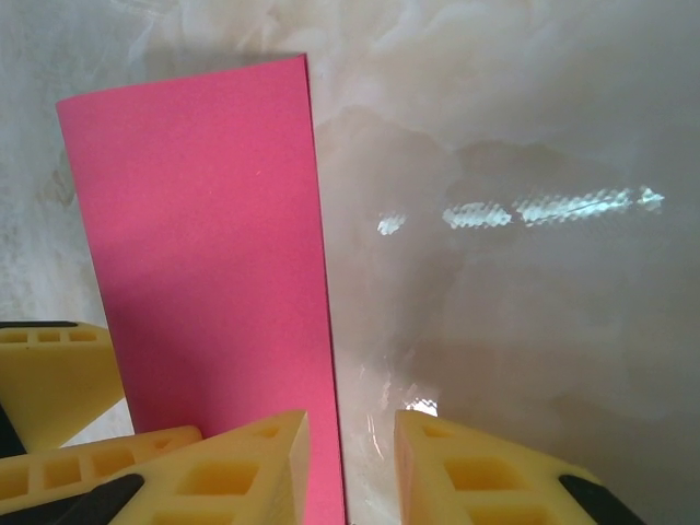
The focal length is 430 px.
What's the z-distance of point column 106, row 39 from the camera?
A. 101 millimeters B. 263 millimeters C. 424 millimeters D. 163 millimeters
-> D.
What's the z-distance of the paper at column 198, row 263 from the camera?
A. 90 millimeters B. 128 millimeters
-> B.
What's the z-distance of point column 106, row 383 from the camera?
A. 51 millimeters B. 169 millimeters C. 309 millimeters D. 93 millimeters
-> B.
What's the z-distance of point column 325, row 400 from the camera?
A. 68 millimeters B. 118 millimeters C. 22 millimeters D. 39 millimeters
-> B.
